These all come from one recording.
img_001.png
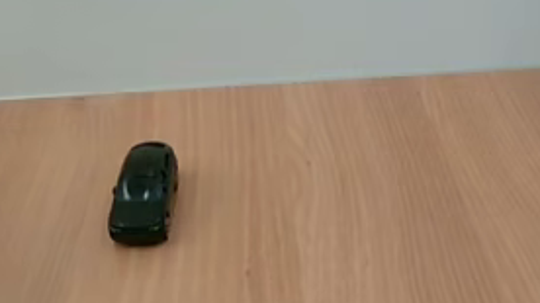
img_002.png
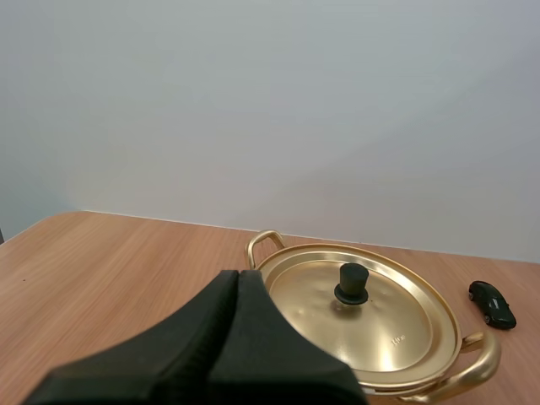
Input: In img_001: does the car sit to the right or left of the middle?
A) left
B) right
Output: A) left
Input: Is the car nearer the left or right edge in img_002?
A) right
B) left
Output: A) right
